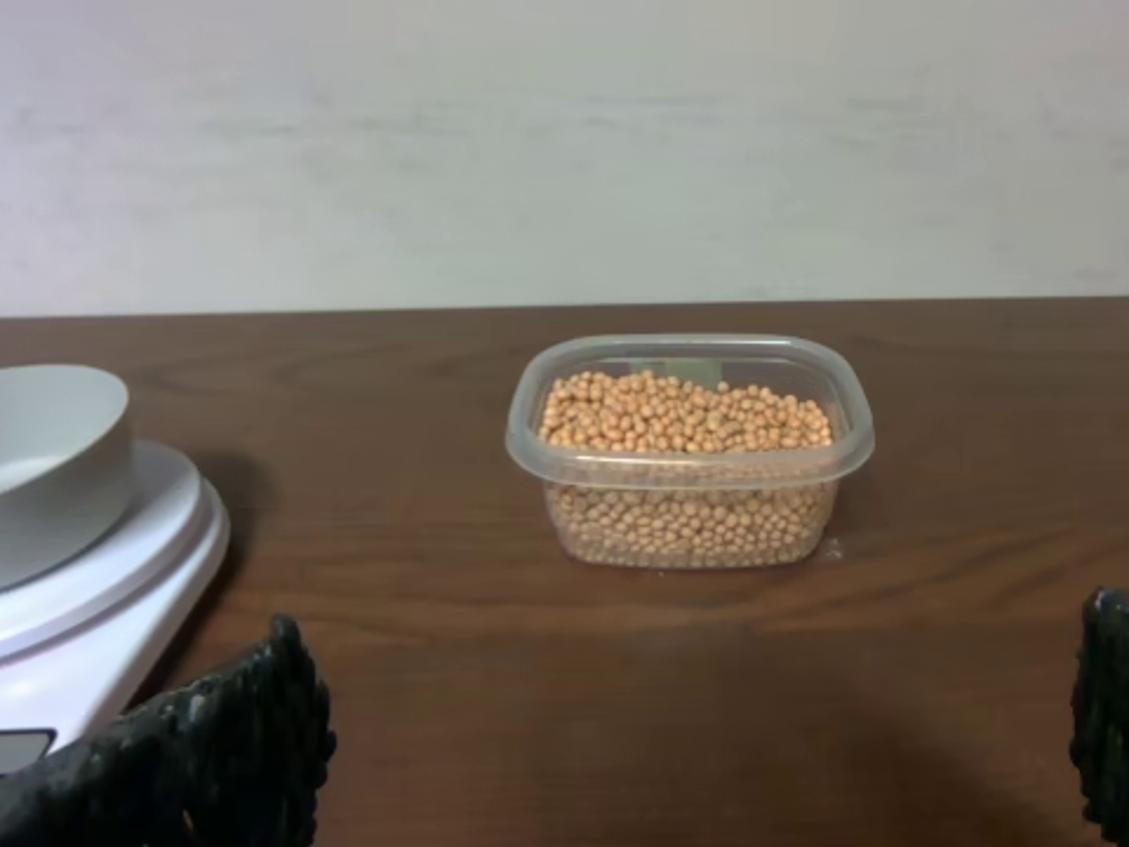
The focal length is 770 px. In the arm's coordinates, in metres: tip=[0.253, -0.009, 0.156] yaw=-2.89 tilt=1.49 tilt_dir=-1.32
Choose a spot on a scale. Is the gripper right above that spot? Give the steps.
Scale: pixel (52, 645)
Spot straight below the gripper: below the picture
Offset right in the picture ~ -0.237 m
Offset up in the picture ~ 0.138 m
Picture right, in the arm's axes = (cos(yaw), sin(yaw)) = (cos(-2.89), sin(-2.89)) = (-0.969, -0.249)
Picture up, in the arm's axes = (-sin(yaw), cos(yaw)) = (0.249, -0.969)
Move = offset right * picture right + offset up * picture up = -0.237 * (-0.969, -0.249) + 0.138 * (0.249, -0.969) = (0.264, -0.075) m
Target = tip + move = (0.253, -0.009) + (0.264, -0.075) = (0.517, -0.084) m
Distance to move = sqrt(0.264**2 + (-0.075)**2) = 0.274 m
Lined up (within 0.02 m)? 0.274 >= 0.02, so no
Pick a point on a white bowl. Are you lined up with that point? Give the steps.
White bowl: pixel (31, 422)
Spot straight below the gripper: below the picture
Offset right in the picture ~ -0.298 m
Offset up in the picture ~ 0.231 m
Picture right, in the arm's axes = (cos(yaw), sin(yaw)) = (cos(-2.89), sin(-2.89)) = (-0.969, -0.249)
Picture up, in the arm's axes = (-sin(yaw), cos(yaw)) = (0.249, -0.969)
Move = offset right * picture right + offset up * picture up = -0.298 * (-0.969, -0.249) + 0.231 * (0.249, -0.969) = (0.346, -0.150) m
Target = tip + move = (0.253, -0.009) + (0.346, -0.150) = (0.599, -0.159) m
Distance to move = sqrt(0.346**2 + (-0.150)**2) = 0.377 m
Lined up (within 0.02 m)? 0.377 >= 0.02, so no
